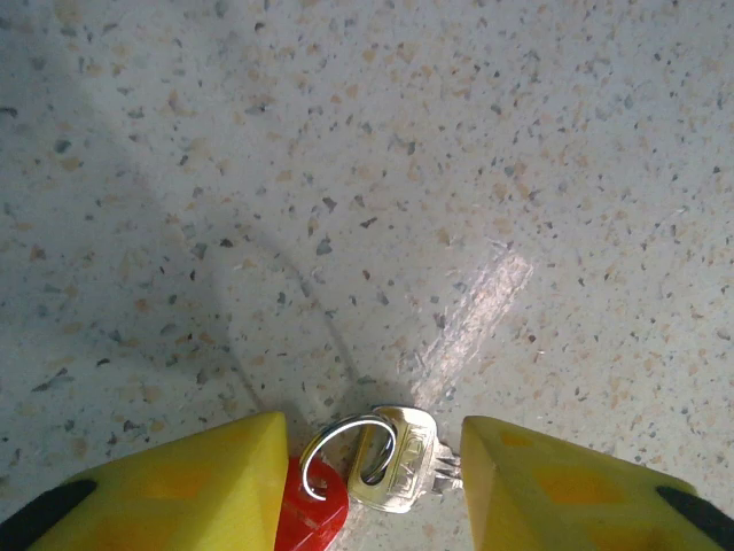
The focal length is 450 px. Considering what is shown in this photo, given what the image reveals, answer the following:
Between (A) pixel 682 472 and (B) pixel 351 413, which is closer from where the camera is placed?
(B) pixel 351 413

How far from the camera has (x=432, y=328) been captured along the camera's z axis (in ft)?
0.359

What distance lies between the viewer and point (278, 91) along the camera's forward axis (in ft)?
0.317

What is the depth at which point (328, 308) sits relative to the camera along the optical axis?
10.1cm

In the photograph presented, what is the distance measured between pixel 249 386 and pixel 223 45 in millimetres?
72

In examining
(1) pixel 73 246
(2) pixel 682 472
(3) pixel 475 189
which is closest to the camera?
(1) pixel 73 246

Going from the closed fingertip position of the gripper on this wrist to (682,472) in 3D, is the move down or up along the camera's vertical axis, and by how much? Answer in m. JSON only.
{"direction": "down", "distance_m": 0.027}

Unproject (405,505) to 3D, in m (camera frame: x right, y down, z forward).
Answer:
(0.009, 0.056, 0.108)

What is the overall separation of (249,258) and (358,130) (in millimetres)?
38

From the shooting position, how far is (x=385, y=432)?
0.347 feet

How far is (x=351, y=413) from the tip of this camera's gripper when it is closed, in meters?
0.012

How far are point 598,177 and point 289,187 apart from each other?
85mm

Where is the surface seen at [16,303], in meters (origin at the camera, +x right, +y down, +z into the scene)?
(-0.066, 0.005, 0.083)

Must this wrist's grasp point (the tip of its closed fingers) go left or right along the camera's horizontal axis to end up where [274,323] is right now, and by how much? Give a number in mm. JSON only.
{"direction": "left", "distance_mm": 21}

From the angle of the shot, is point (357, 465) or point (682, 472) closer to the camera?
point (357, 465)

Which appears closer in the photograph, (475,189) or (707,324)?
(475,189)

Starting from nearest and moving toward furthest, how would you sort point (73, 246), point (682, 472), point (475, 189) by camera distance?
point (73, 246), point (475, 189), point (682, 472)

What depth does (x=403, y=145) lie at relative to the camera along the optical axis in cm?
10.6

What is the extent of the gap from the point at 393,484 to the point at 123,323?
0.071 metres

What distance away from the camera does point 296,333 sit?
0.326 ft

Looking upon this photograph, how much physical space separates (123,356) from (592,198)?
12.2 cm

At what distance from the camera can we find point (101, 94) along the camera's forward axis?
0.086 meters

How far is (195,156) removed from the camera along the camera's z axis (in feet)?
0.302

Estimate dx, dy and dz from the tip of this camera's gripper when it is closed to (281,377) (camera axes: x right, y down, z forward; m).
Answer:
(-0.020, -0.012, 0.006)

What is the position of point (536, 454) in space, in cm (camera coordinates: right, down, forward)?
(2.8, 2.9, 7.2)

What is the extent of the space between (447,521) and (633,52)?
0.138 m

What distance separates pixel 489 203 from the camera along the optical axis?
11.3cm
